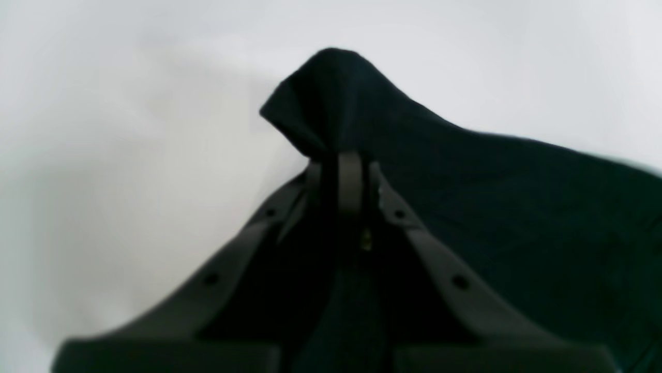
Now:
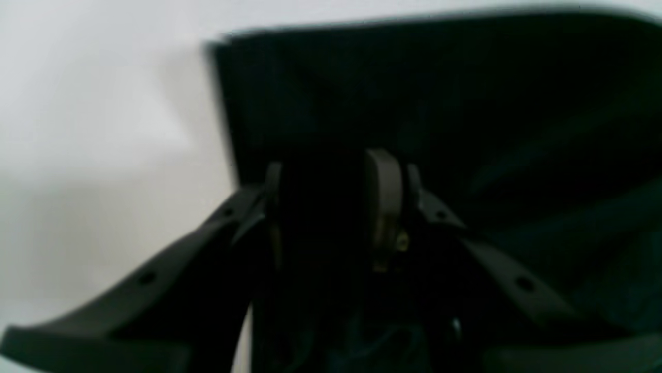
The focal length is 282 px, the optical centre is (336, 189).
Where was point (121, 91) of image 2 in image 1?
out of view
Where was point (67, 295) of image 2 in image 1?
out of view
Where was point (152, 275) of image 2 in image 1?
on the gripper
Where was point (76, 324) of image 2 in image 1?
on the gripper
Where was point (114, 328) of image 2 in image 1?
on the gripper
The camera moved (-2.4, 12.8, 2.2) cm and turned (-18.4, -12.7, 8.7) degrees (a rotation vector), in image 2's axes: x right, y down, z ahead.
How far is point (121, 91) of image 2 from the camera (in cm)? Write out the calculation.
In image 1: out of view, so can't triangulate
Depth ≈ 13.4 cm
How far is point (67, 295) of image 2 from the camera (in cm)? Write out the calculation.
In image 1: out of view, so can't triangulate
Depth ≈ 15.2 cm
